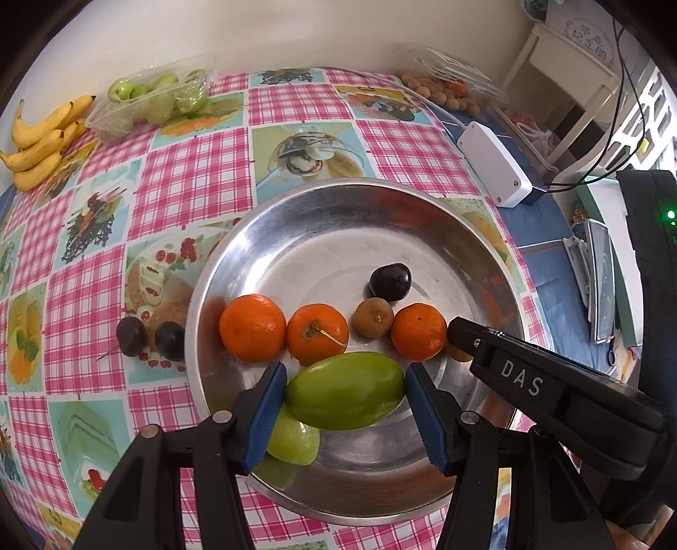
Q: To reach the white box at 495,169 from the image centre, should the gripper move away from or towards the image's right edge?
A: towards
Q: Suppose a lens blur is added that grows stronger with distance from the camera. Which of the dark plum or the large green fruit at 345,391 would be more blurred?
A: the dark plum
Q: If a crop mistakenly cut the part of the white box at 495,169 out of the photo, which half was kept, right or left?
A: left
